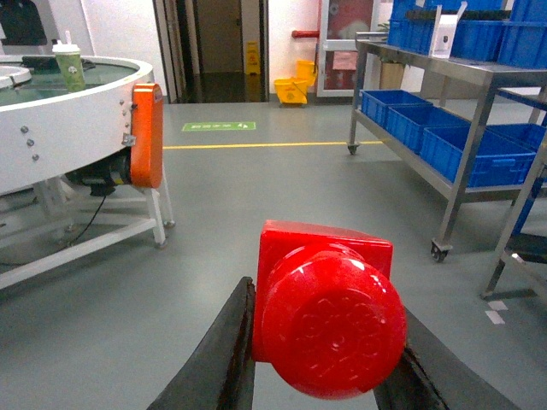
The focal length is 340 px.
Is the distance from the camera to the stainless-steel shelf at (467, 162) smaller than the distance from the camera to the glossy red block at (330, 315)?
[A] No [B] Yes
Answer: [A]
